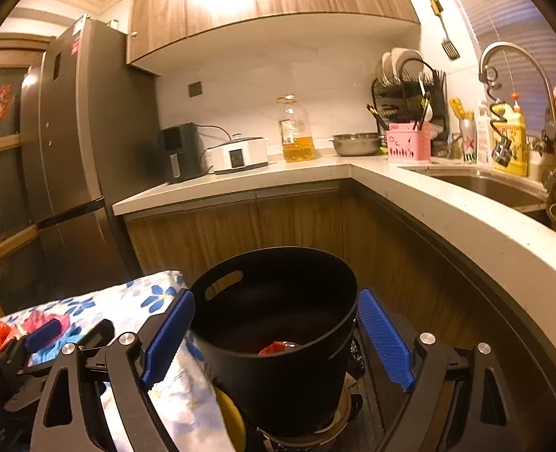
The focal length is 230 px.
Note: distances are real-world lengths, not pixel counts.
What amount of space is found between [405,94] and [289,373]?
110.6 centimetres

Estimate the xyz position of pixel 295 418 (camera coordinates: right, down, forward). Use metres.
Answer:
(0.026, 0.271, 0.238)

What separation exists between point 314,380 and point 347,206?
25.65 inches

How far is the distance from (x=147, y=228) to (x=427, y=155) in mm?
1089

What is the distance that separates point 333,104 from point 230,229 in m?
0.92

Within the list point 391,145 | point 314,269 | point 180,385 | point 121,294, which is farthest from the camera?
point 391,145

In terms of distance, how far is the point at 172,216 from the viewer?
83.2 centimetres

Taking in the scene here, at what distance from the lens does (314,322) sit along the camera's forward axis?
379 mm

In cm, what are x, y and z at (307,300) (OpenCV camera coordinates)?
(5.1, 12.7, 37.7)

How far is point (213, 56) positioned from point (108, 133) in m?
0.76

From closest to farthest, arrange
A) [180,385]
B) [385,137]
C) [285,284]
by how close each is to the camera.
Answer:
[180,385], [285,284], [385,137]

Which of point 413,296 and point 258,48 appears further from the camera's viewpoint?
point 258,48

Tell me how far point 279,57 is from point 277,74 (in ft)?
0.39

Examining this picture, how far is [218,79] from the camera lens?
112.6 cm

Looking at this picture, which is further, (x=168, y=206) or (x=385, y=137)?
(x=385, y=137)

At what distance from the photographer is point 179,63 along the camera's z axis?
1017 millimetres

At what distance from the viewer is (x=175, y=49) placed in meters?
0.82

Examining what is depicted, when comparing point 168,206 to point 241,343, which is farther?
point 168,206

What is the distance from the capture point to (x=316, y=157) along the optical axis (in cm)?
115.3

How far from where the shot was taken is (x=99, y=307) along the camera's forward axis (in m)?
0.37

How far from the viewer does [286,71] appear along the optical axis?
1101 mm

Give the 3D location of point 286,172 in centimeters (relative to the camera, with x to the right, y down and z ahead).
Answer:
(2.7, -17.5, 74.0)

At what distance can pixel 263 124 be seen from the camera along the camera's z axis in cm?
120.8
